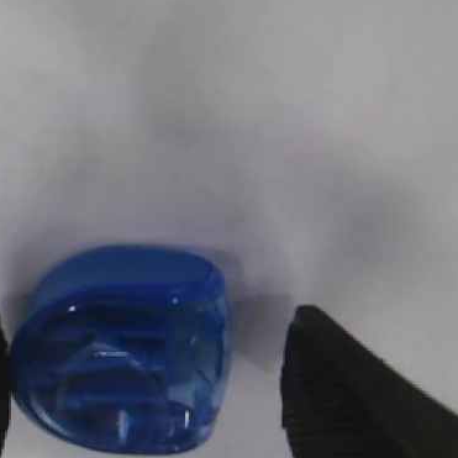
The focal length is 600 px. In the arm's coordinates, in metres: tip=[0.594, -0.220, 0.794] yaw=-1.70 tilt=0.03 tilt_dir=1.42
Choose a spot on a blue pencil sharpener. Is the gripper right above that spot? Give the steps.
Blue pencil sharpener: pixel (122, 349)
Going straight down, the gripper lands at: (142, 325)
Error right in the image ≈ -0.003 m
Error up in the image ≈ 0.004 m
Image right, in the arm's axes = (cos(yaw), sin(yaw)) = (cos(-1.70), sin(-1.70)) = (-0.129, -0.992)
Image up, in the arm's axes = (-sin(yaw), cos(yaw)) = (0.992, -0.129)
Move = error right × image right + error up × image up = -0.003 × (-0.129, -0.992) + 0.004 × (0.992, -0.129) = (0.004, 0.002) m
New position = tip + move = (0.594, -0.220) + (0.004, 0.002) = (0.598, -0.218) m
Length of the move = √(0.004² + 0.002²) = 0.004 m
Lined up (within 0.02 m)? 0.004 < 0.02, so yes
